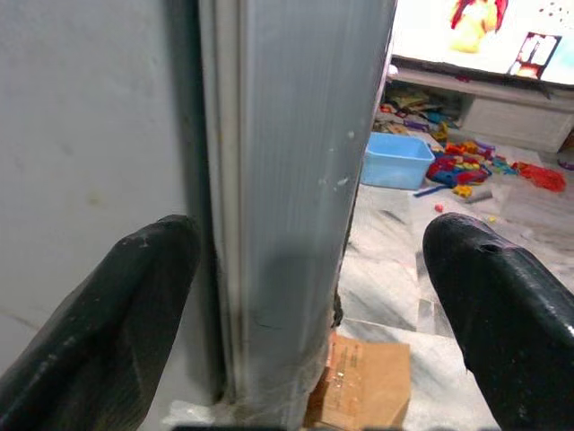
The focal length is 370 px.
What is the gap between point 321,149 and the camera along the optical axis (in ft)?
0.310

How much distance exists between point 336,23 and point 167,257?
6.2 centimetres

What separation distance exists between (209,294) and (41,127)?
7.3 centimetres

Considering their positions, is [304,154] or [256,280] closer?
[304,154]

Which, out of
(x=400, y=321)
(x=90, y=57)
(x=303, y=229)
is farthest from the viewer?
(x=400, y=321)

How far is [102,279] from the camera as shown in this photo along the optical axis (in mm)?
65

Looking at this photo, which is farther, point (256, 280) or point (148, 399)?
point (256, 280)

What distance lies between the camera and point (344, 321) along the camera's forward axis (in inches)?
41.06

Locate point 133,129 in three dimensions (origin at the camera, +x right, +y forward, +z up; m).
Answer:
(-0.042, 0.096, 0.023)

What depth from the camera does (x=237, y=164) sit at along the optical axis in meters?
0.093

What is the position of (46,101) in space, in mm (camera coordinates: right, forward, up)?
(-64, 94, 29)

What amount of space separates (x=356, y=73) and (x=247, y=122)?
28 millimetres

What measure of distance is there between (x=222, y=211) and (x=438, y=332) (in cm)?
109.5

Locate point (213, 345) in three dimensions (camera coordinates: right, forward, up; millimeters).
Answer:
(-32, 153, -55)

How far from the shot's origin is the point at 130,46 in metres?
0.084

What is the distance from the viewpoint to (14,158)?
10.6 centimetres

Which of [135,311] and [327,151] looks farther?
[327,151]

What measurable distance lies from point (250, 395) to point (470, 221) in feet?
0.425

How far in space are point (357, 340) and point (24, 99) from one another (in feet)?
3.334

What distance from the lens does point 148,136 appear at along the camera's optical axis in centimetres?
9.7

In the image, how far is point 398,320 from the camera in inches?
41.88

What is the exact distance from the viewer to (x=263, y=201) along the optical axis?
0.100 meters

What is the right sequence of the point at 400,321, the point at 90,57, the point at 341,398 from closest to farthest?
the point at 90,57 < the point at 341,398 < the point at 400,321
